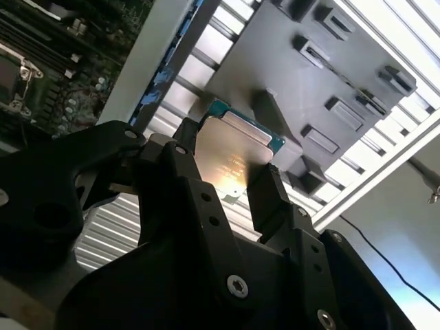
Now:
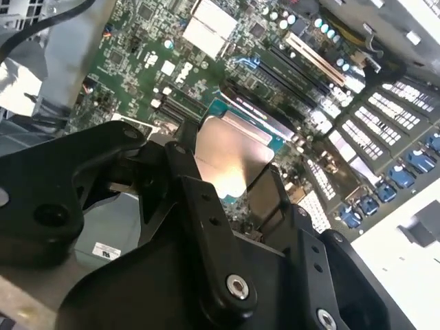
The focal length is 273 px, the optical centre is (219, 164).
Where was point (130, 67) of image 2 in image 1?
out of view
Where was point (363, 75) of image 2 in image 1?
out of view
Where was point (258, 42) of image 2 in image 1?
out of view
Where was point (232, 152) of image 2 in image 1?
moved
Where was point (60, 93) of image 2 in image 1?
out of view
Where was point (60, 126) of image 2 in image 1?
out of view
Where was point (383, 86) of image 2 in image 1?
out of view
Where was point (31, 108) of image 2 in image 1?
out of view
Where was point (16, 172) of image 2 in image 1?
on the gripper
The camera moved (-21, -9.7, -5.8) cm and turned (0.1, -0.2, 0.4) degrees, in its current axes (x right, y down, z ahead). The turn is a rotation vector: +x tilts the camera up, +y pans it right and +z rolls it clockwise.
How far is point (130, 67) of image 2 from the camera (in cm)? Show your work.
In image 1: out of view, so can't triangulate
Estimated depth ≈ 31.0 cm
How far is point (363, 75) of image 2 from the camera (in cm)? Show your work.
In image 1: out of view, so can't triangulate
Estimated depth ≈ 31.5 cm
